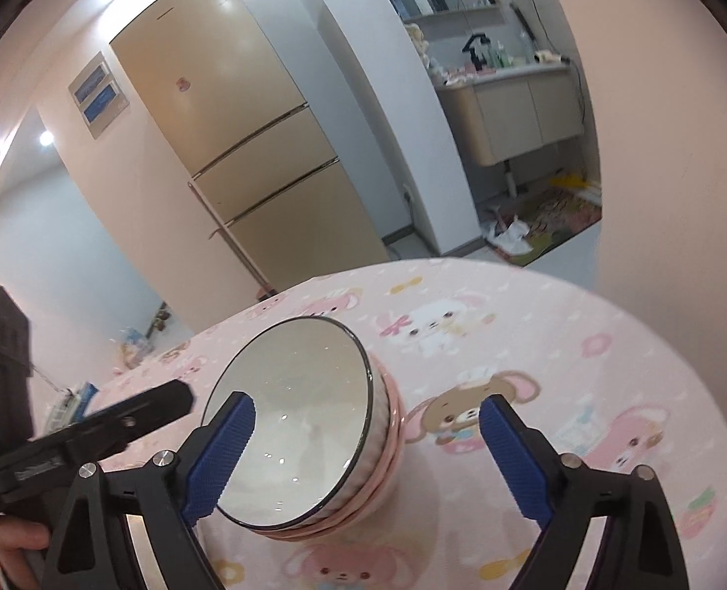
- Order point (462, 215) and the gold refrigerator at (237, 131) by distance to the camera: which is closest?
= gold refrigerator at (237, 131)
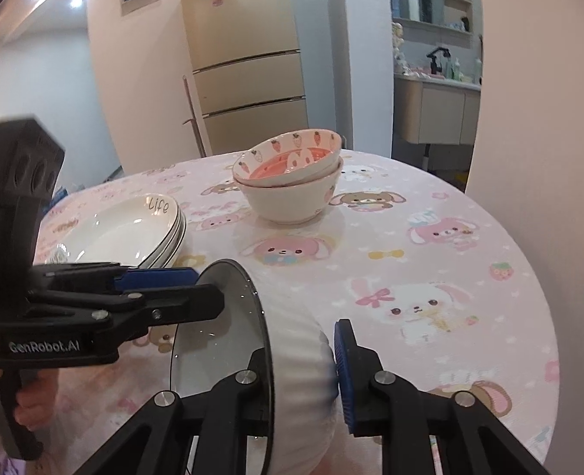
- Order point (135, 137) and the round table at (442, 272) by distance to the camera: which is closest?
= round table at (442, 272)
